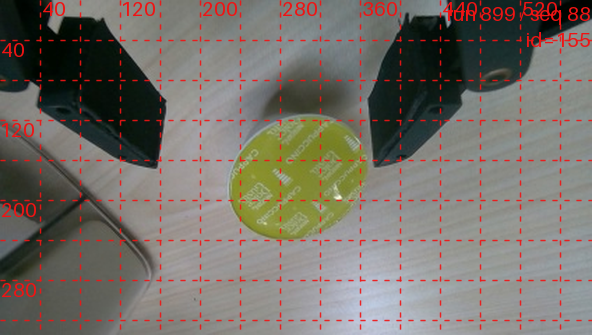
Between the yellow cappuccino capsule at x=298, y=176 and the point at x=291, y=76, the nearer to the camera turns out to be the yellow cappuccino capsule at x=298, y=176.
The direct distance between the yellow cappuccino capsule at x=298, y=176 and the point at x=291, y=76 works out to 4.8 centimeters.
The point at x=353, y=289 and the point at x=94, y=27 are 18.6 centimeters apart.
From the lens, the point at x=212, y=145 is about 15.7 centimeters away.
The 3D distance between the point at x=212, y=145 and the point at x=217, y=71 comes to 3.8 centimeters.
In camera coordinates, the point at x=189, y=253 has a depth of 20.3 centimeters.
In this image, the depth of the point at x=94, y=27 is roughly 7.0 centimeters.
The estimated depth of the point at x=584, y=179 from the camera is 13.2 centimeters.
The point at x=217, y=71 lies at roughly 13.7 centimeters from the camera.
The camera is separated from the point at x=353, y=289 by 19.3 centimeters.
